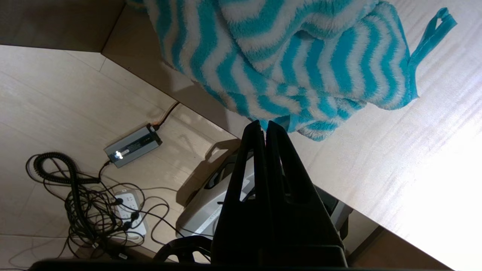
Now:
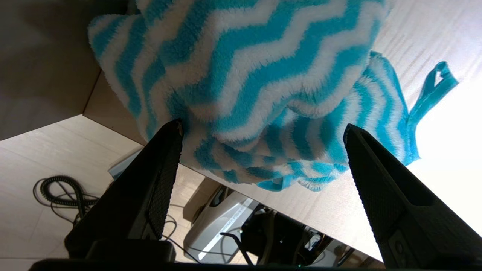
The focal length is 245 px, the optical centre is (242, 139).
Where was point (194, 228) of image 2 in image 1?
[186, 210]
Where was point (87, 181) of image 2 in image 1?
[82, 159]
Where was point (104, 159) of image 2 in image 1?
[100, 137]
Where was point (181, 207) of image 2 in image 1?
[175, 191]
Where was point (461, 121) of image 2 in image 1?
[455, 86]
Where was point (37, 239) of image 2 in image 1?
[26, 216]
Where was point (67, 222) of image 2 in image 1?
[59, 200]
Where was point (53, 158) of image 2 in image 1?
[48, 134]
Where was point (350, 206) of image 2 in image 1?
[348, 163]
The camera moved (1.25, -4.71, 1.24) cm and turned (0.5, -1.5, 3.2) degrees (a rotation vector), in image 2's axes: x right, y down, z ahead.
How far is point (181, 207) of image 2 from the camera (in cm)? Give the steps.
Same point in image 1: (175, 191)
Lens distortion: small
With the camera's turn undone = (175, 191) rotated by (-0.5, 1.5, -3.2) degrees = (185, 196)
Disparity in y = 196 - 207 = -11 px
Pixels from centre = 196 - 139 = 57 px
Depth = (focal length · move down - pixels from centre · move ahead) / disparity = (245 · (-4.71) - 57 · 1.24) / (-11) = (-1153.95 - 70.68) / (-11) = -1224.63 / (-11) = 111.3 cm
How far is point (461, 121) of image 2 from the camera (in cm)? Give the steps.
Same point in image 1: (455, 86)
Lens distortion: small
With the camera's turn undone = (455, 86) rotated by (-0.5, 1.5, -3.2) degrees = (463, 75)
Disparity in y = 75 - 121 = -46 px
Pixels from centre = 75 - 139 = -64 px
Depth = (focal length · move down - pixels from centre · move ahead) / disparity = (245 · (-4.71) - (-64) · 1.24) / (-46) = (-1153.95 - (-79.36)) / (-46) = -1074.59 / (-46) = 23.4 cm
